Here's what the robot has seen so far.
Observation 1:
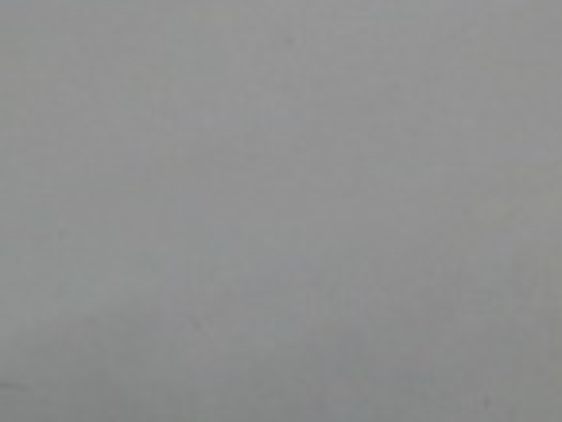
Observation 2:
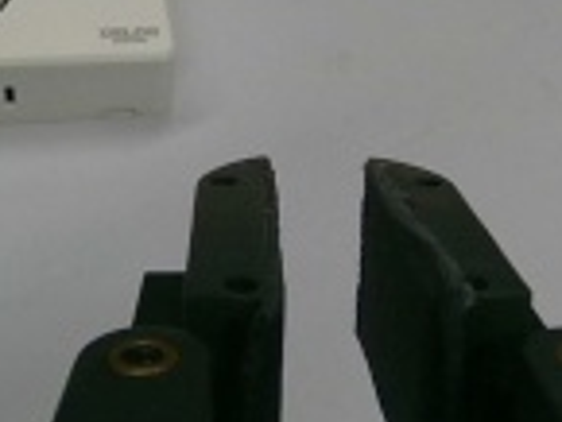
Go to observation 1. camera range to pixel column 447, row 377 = 17.6 cm
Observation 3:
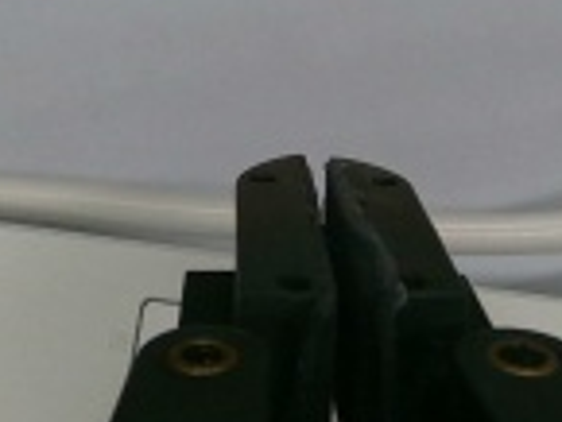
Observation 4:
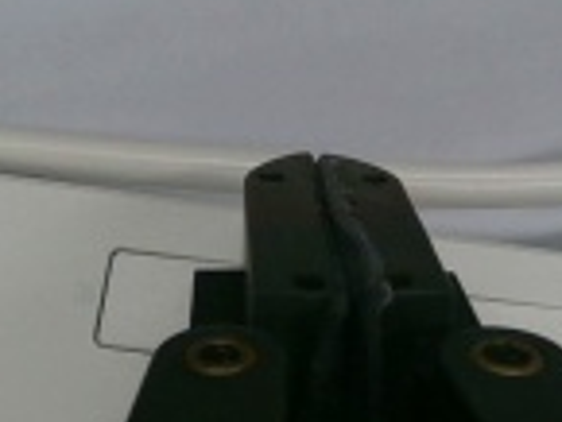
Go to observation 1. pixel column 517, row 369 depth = 17.9 cm
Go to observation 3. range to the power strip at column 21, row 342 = 12.0 cm
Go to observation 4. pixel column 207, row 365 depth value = 7.3 cm
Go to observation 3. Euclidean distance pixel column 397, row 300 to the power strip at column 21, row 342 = 6.3 cm
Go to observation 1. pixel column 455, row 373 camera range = 17.6 cm
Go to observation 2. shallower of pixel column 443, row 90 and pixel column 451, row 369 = pixel column 451, row 369
